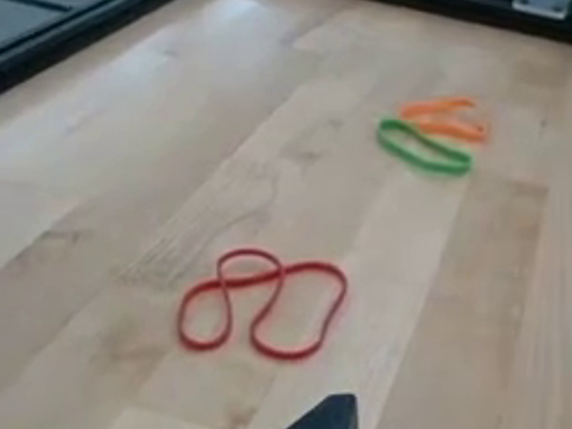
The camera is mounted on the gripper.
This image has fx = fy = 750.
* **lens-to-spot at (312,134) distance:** 48.7 centimetres
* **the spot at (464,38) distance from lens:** 65.2 centimetres
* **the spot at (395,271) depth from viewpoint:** 37.0 centimetres
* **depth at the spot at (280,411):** 29.2 centimetres
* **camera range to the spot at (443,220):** 41.1 centimetres
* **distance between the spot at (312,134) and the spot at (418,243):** 12.6 centimetres
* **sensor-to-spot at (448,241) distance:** 39.6 centimetres
